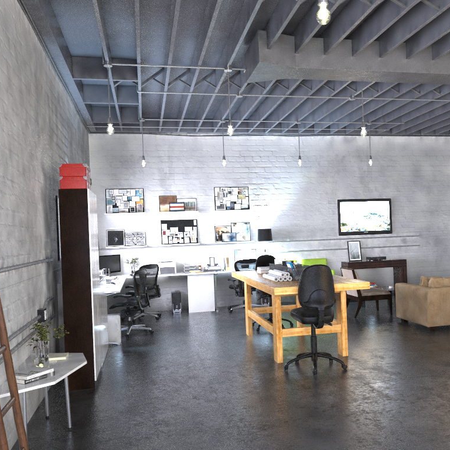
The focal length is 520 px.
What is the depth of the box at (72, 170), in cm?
540.1
